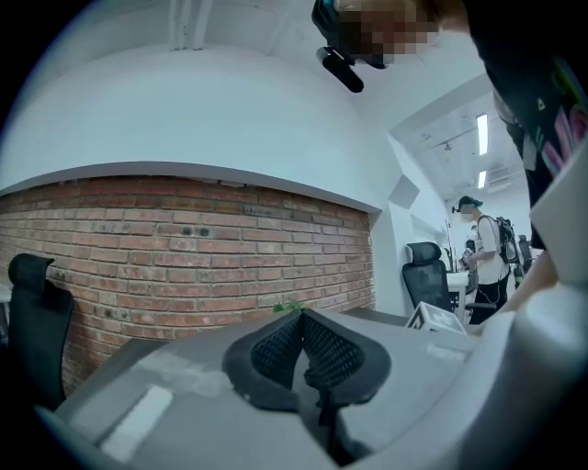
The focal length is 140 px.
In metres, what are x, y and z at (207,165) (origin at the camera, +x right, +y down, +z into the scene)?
(-0.317, -0.256, 0.416)

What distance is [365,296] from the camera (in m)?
0.834

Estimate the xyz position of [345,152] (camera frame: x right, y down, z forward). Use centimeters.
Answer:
(32.7, -54.8, 79.2)

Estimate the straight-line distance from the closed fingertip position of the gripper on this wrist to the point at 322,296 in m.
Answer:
0.644

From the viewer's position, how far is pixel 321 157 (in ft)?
2.203

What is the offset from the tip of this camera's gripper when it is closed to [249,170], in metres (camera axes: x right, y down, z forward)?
(-0.183, -0.307, 0.373)

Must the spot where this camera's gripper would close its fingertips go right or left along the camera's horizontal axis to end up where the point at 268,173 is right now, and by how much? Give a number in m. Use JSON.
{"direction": "left", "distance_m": 0.115}

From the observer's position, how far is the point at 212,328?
17.24 inches

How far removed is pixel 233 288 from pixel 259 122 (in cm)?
75.8

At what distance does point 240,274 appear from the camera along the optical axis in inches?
20.99

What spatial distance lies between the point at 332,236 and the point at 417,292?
0.639m

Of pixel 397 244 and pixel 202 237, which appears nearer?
pixel 202 237

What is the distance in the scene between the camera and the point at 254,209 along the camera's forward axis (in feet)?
1.996

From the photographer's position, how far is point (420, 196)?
128.3 centimetres

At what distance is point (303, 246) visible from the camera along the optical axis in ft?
2.262

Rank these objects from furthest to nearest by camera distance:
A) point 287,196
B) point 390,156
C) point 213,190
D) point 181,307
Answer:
point 390,156 > point 287,196 > point 213,190 > point 181,307

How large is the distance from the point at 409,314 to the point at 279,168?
44.68 inches

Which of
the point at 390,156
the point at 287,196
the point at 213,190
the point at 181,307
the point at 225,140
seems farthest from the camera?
the point at 390,156

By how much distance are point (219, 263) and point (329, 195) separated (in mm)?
609

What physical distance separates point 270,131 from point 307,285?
76.6 cm

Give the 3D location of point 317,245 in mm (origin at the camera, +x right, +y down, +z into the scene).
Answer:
(116, 47, 728)

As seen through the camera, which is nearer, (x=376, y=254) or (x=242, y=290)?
(x=242, y=290)

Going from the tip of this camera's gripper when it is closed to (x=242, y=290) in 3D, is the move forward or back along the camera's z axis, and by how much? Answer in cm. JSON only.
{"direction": "forward", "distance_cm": 41.4}

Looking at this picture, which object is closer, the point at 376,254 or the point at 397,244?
the point at 397,244

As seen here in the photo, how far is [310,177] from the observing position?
0.613 meters

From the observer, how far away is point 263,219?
620 millimetres
